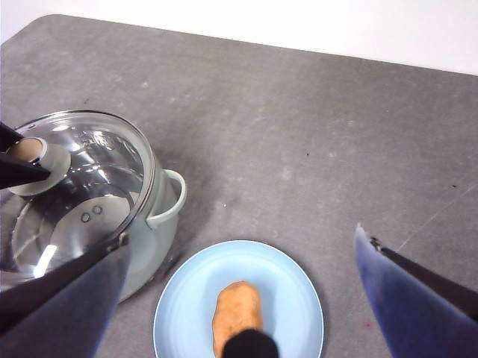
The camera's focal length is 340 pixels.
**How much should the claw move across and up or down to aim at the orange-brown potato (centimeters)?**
0.7 centimetres to the left / 20.1 centimetres down

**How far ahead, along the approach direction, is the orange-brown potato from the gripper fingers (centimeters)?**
17.6 centimetres

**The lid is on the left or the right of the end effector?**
Left

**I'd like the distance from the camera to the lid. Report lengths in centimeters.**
48.1 centimetres

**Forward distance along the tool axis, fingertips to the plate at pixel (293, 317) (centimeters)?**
21.1 centimetres

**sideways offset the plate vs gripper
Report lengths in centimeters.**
6.0 centimetres to the right

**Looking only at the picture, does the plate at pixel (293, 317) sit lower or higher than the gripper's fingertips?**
Lower

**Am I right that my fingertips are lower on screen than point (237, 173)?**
Yes

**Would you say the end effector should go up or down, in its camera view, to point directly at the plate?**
Down

